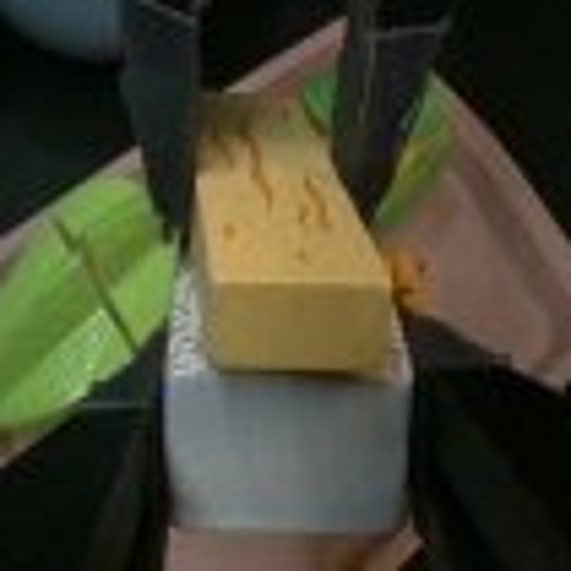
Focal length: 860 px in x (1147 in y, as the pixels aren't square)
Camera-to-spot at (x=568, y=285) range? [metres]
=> That's 0.320 m.
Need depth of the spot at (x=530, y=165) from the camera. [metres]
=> About 0.358 m from the camera.
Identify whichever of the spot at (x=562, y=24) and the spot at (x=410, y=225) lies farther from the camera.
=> The spot at (x=562, y=24) is the farther one.
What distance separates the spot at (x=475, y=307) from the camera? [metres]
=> The camera is 0.323 m from the spot at (x=475, y=307).
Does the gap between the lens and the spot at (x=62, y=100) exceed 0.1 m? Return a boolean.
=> true
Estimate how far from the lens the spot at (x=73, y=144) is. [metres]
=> The depth is 0.334 m.
